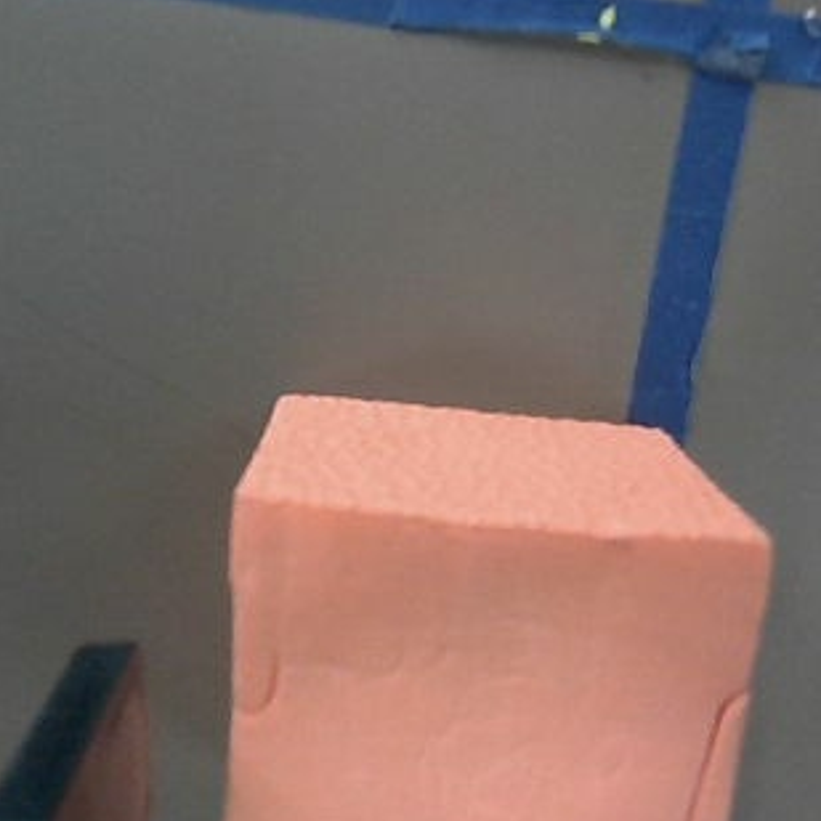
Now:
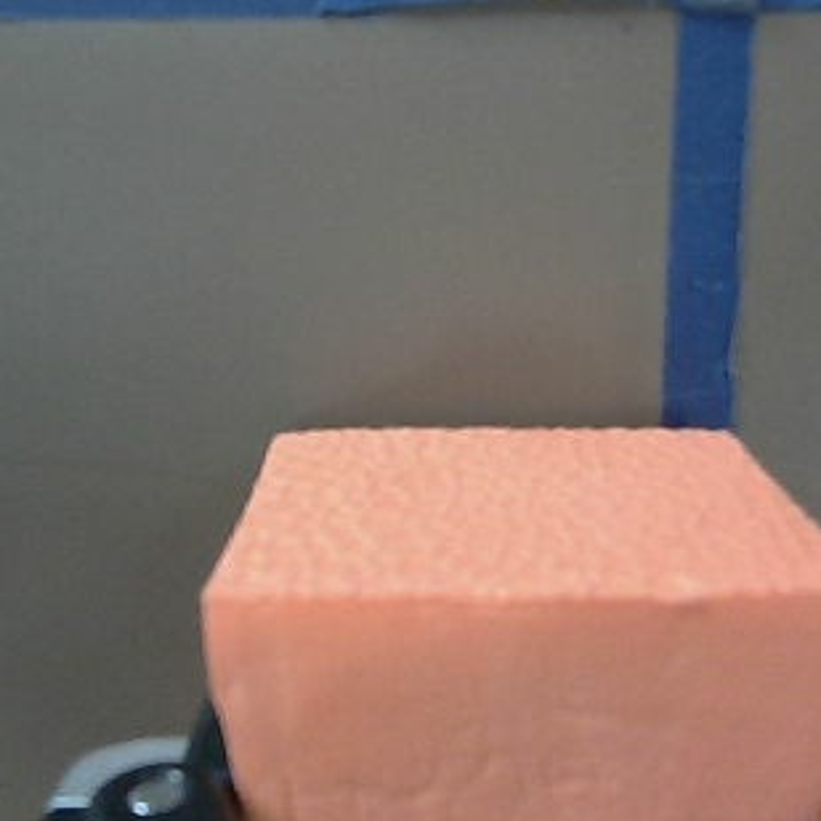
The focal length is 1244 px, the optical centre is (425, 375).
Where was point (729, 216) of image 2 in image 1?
[710, 249]
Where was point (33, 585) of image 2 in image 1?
[58, 487]
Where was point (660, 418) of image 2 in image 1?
[619, 412]
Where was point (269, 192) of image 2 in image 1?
[322, 171]
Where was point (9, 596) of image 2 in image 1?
[35, 493]
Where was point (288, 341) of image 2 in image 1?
[318, 302]
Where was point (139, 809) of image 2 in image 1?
on the gripper
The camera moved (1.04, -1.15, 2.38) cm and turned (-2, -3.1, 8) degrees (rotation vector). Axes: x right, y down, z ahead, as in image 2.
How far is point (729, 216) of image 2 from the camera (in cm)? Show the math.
Same point in image 1: (710, 249)
Lens distortion: small
With the camera's turn undone = (710, 249) rotated by (2, 3.1, -8) degrees = (759, 159)
Shift in y = 159 - 216 = -57 px
Pixels from centre = 159 - 375 = -216 px
Depth = (focal length * move down - pixels from centre * move ahead) / shift = (1244 * (-1.15) - (-216) * 2.38) / (-57) = (-1430.6 - (-514.08)) / (-57) = -916.52 / (-57) = 16.1 cm
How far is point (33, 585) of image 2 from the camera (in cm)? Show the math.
Same point in image 1: (58, 487)
Lens distortion: small
With the camera's turn undone = (58, 487) rotated by (2, 3.1, -8) degrees = (147, 487)
Shift in x = 147 - 33 = 114 px
Pixels from centre = 147 - 425 = -278 px
Depth = (focal length * move right - pixels from centre * move ahead) / shift = (1244 * 1.04 - (-278) * 2.38) / 114 = (1293.76 - (-661.64)) / 114 = 1955.4 / 114 = 17.2 cm
